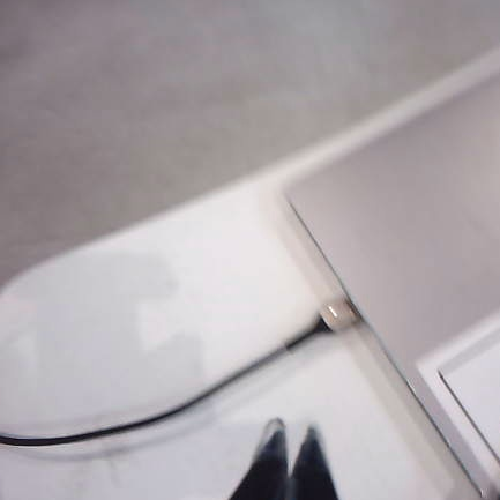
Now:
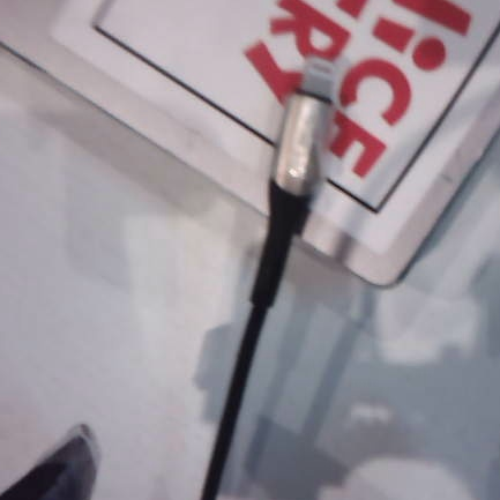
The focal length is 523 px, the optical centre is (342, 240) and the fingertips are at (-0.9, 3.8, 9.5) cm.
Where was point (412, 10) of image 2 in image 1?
out of view
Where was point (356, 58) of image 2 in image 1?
out of view
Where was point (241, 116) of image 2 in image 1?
[495, 450]
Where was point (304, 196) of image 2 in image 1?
out of view
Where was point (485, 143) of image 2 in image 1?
out of view
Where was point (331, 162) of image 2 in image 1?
out of view
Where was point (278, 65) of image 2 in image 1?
out of view
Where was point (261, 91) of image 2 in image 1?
out of view
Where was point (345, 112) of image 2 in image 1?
out of view
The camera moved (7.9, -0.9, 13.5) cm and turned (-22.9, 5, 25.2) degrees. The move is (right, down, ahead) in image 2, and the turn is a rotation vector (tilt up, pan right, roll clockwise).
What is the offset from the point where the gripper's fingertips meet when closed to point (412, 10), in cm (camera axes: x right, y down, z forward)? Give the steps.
Same point in image 1: out of view, so can't triangulate
Depth ≈ 10.7 cm
Right of the camera = (x − centre x) × depth / focal length = (412 − 342) × 10.7 / 523 = 1.4 cm
Down from the camera = (y − centre y) × depth / focal length = (10 − 240) × 10.7 / 523 = -4.7 cm
Offset = (right, down, depth) − fingertips = (1.4, -4.7, 10.7) − (-0.9, 3.8, 9.5) = (2.3, -8.5, 1.2) cm
Would the fingertips close on that exact spot? no
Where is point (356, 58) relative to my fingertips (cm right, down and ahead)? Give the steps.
Same point in image 1: out of view, so can't triangulate
Depth ≈ 10.9 cm
Right of the camera = (x − centre x) × depth / focal length = (356 − 342) × 10.9 / 523 = 0.3 cm
Down from the camera = (y − centre y) × depth / focal length = (58 − 240) × 10.9 / 523 = -3.8 cm
Offset = (right, down, depth) − fingertips = (0.3, -3.8, 10.9) − (-0.9, 3.8, 9.5) = (1.2, -7.6, 1.4) cm
Would the fingertips close on that exact spot? no
